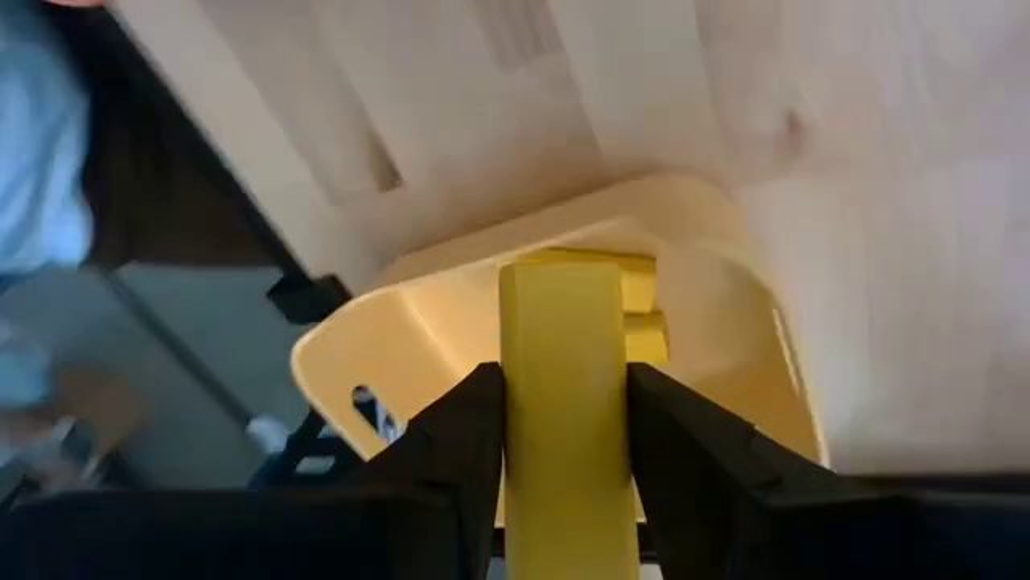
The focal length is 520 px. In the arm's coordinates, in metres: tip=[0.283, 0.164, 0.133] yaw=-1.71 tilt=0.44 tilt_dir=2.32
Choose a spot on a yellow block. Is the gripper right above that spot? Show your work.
Yellow block: at (560, 348)
Spot straight below the gripper: (569, 381)
Error right in the image ~ -0.001 m
Error up in the image ~ 0.013 m
Image right, in the arm's axes = (cos(yaw), sin(yaw)) = (cos(-1.71), sin(-1.71)) = (-0.139, -0.990)
Image up, in the arm's axes = (-sin(yaw), cos(yaw)) = (0.990, -0.139)
Move = error right * image right + error up * image up = -0.001 * (-0.139, -0.990) + 0.013 * (0.990, -0.139) = (0.013, -0.001) m
Goal = tip + move = (0.283, 0.164) + (0.013, -0.001) = (0.296, 0.163) m
Length of the move = sqrt(0.013**2 + (-0.001)**2) = 0.013 m
Lined up (within 0.02 m)? 0.013 < 0.02, so yes
